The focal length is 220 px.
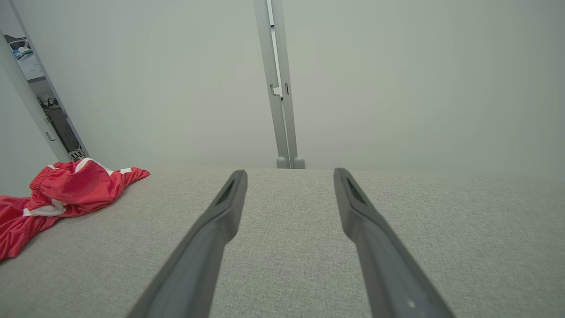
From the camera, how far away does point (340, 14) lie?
1.923ft

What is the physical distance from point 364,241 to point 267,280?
19.9cm

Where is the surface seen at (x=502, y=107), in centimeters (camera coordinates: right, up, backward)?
(60.7, 13.8, -58.0)

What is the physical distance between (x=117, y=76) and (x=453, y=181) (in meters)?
1.11

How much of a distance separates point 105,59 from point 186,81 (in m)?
0.35

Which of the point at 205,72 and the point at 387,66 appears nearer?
the point at 387,66

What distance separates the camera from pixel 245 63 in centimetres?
70.9

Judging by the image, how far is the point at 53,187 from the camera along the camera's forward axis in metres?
0.36

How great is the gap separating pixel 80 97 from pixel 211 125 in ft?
2.08

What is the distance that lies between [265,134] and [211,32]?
37.6 centimetres

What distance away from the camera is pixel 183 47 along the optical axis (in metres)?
0.73

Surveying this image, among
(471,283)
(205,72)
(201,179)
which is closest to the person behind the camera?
(471,283)

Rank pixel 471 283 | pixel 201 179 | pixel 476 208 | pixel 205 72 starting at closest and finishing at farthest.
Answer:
pixel 471 283
pixel 476 208
pixel 201 179
pixel 205 72

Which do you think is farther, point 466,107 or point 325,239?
point 466,107

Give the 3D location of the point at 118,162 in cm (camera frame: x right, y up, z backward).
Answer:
(-80.4, -2.4, -105.5)

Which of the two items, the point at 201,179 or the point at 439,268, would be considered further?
the point at 201,179

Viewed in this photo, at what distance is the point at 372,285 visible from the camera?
0.07m

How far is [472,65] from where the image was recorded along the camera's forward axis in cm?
55.7

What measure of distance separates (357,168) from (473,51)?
0.45 metres

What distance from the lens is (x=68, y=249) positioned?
1.063 ft

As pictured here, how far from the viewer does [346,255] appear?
0.830 ft

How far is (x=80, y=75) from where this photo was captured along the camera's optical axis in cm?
87.4

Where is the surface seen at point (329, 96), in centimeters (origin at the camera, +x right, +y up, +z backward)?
(14.9, 19.4, -68.9)
